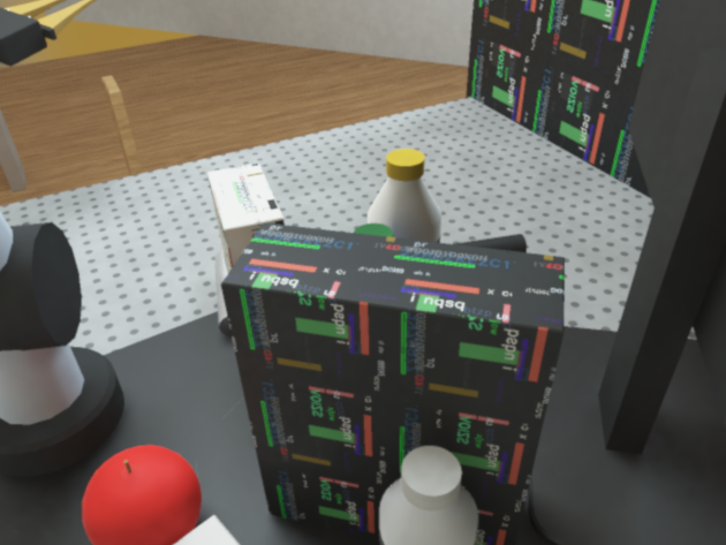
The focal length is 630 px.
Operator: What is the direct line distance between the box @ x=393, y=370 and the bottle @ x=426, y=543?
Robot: ~0.089 meters
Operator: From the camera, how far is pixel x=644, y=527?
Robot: 0.408 meters.
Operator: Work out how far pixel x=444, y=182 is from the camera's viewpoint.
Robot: 0.815 meters or so.
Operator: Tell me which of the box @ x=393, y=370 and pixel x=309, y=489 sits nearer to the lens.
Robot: The box @ x=393, y=370 is nearer the lens.
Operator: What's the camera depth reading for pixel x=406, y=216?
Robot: The camera is 0.497 meters from pixel x=406, y=216.
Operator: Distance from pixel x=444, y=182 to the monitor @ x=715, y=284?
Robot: Roughly 0.483 meters.
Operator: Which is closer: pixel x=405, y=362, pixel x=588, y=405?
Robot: Pixel x=405, y=362.
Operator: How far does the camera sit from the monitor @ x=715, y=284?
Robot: It's about 0.357 meters away.
